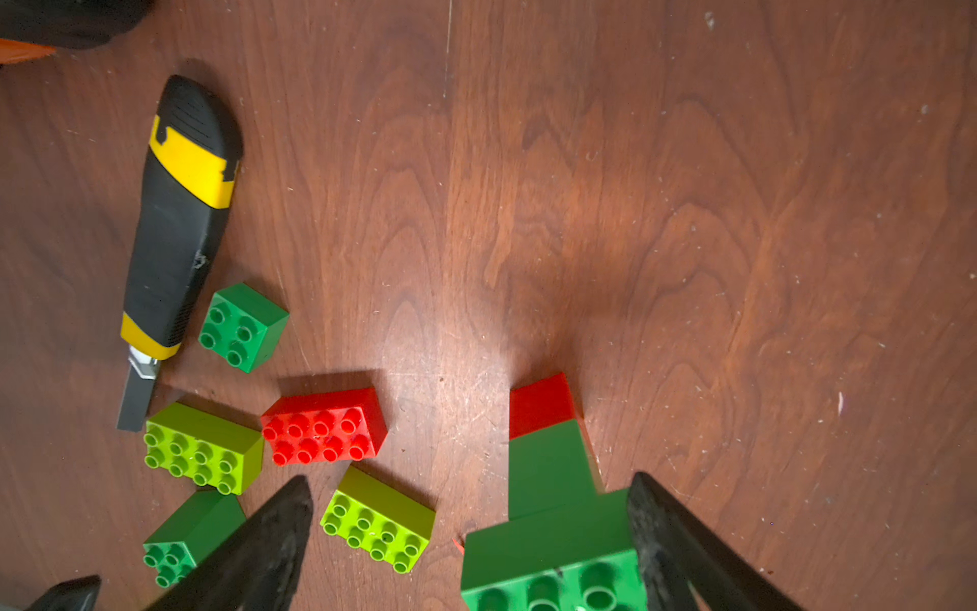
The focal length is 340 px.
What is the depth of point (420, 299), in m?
0.182
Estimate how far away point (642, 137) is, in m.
0.152
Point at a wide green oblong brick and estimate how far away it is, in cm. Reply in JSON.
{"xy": [205, 448], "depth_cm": 20.1}
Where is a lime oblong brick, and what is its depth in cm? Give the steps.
Location: (384, 525)
Endpoints: (333, 496), (426, 547)
Apparent size = √((426 − 333)² + (547 − 496)²) = 106 px
Actual size ≈ 6.3 cm
Distance = focal length × actual size ÷ apparent size = 340 × 6.3 ÷ 106 = 20.2 cm
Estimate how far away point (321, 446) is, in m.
0.194
